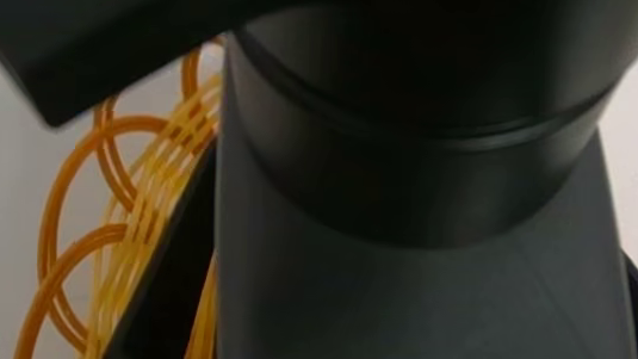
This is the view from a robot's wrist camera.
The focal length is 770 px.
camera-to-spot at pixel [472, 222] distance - 7.1 cm
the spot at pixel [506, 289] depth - 7.4 cm
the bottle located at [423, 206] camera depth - 6.8 cm
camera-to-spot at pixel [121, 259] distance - 16.8 cm
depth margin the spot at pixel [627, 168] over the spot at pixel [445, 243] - 14.6 cm
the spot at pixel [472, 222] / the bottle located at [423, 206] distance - 0.6 cm
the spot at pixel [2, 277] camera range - 21.2 cm
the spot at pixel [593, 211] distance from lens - 7.7 cm
